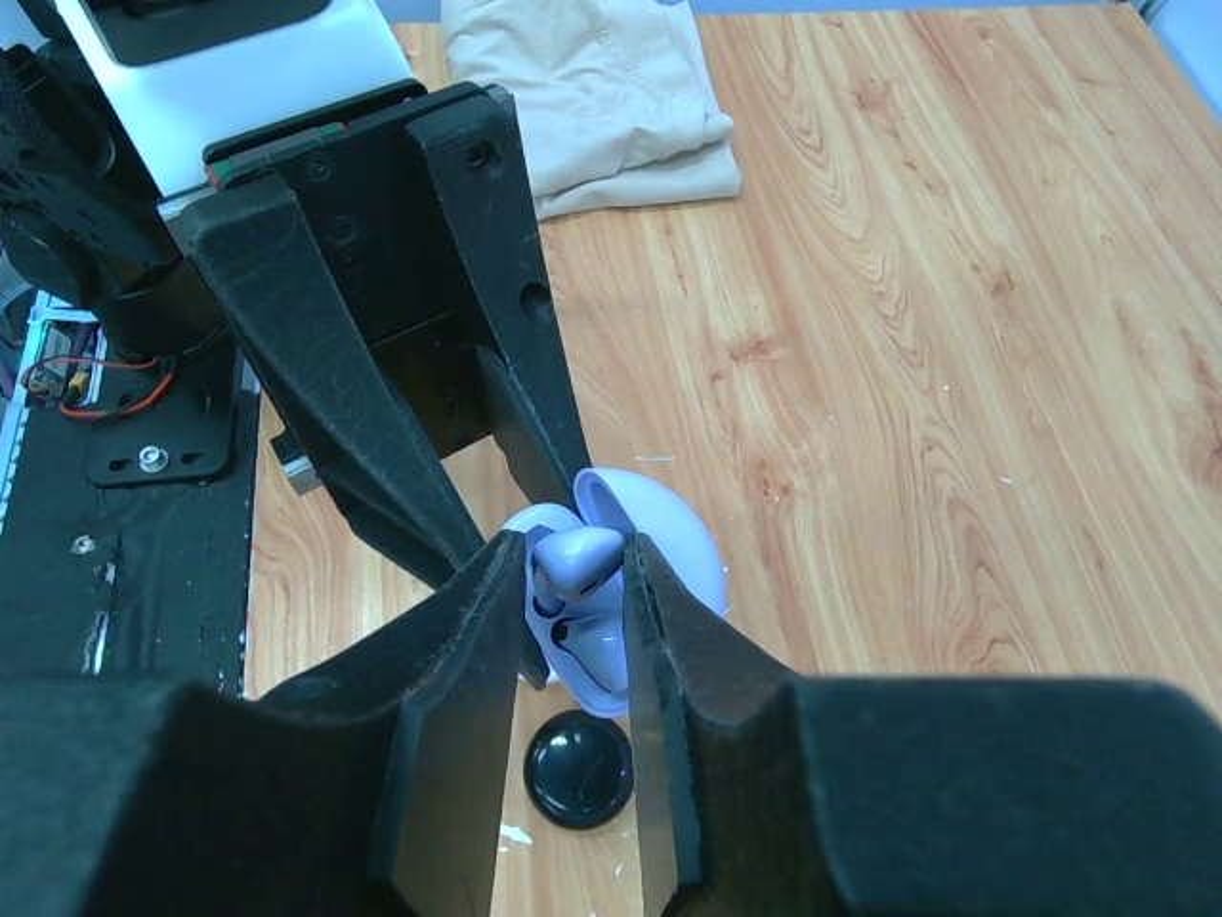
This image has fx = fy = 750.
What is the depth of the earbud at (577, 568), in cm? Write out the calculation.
Real size ≈ 1.4 cm
Endpoints: (555, 531), (591, 592)
Size in pixels = √((591 − 555)² + (592 − 531)²) = 71 px
Distance = focal length × real size / size in pixels = 750 × 1.4 / 71 = 14.8 cm
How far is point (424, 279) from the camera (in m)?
0.179
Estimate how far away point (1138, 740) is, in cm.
3.2
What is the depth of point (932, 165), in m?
0.532
